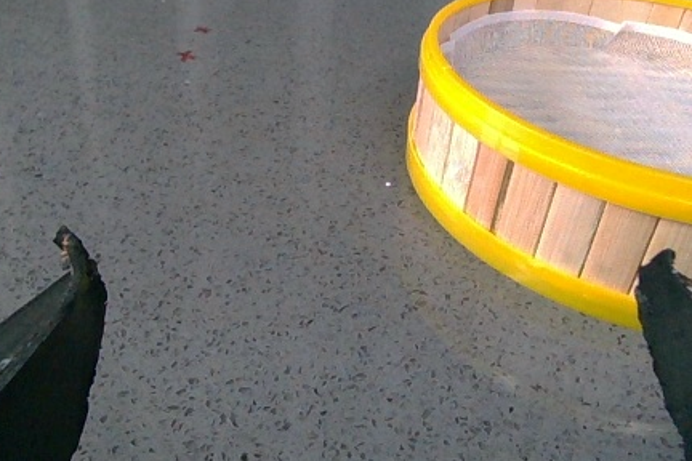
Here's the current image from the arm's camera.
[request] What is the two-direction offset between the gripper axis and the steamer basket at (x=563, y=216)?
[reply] right by 8.6 cm and down by 7.1 cm
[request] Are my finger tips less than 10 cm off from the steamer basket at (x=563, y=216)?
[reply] no
